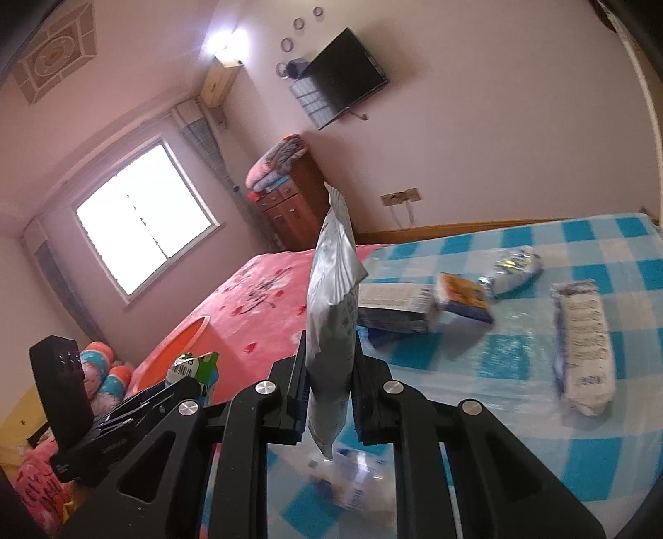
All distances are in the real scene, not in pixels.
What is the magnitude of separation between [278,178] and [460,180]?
1.417 m

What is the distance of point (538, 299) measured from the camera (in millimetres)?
228

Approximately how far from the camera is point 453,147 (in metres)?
1.183

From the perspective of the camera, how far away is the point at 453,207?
145.6cm

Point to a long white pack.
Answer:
(584,348)

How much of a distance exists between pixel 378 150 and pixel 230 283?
1.356 m

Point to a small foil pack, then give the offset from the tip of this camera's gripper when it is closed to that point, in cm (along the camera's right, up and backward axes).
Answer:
(514, 270), offset (22.4, 4.2, -13.2)

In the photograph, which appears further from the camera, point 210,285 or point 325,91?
point 210,285

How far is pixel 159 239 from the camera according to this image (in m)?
2.381

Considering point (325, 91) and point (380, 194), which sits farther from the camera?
point (380, 194)

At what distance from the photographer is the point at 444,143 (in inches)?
47.38

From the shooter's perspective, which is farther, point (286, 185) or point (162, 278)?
point (162, 278)

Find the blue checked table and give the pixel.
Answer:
(586, 465)

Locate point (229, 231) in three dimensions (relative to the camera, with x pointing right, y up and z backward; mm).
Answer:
(-1203, 489, -2745)

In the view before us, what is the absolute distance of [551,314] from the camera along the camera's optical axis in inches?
7.91

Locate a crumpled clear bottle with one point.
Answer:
(352, 477)

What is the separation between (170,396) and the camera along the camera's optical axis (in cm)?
14.4

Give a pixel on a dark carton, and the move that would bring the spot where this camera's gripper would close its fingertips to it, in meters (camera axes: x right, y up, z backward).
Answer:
(398, 307), offset (0.069, 0.001, -0.139)

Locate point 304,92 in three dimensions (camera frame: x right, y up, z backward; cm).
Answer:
(-20.7, 127.8, -145.8)

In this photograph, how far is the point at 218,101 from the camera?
7.150ft

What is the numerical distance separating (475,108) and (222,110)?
2.730 metres
